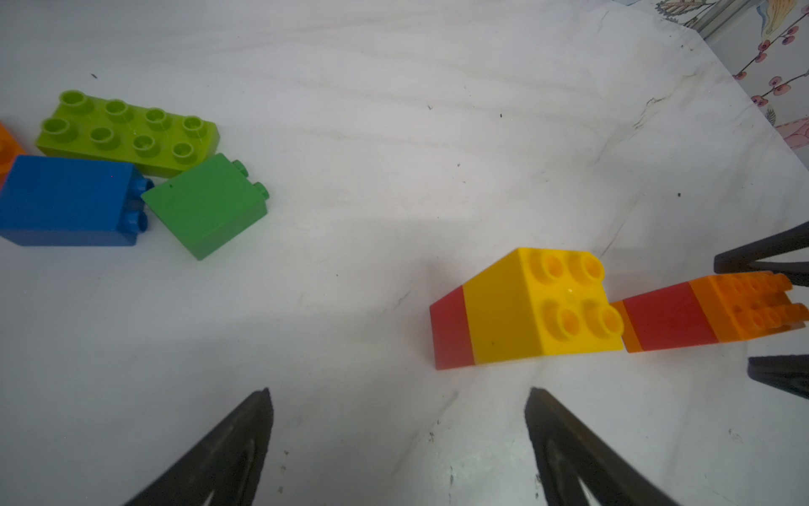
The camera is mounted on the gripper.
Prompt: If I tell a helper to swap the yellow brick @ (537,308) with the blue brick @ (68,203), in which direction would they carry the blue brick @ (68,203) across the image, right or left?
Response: Right

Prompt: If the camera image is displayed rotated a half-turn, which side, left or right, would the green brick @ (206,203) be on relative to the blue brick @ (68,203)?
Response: Left

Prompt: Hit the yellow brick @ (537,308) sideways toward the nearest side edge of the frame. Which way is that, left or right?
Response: Right

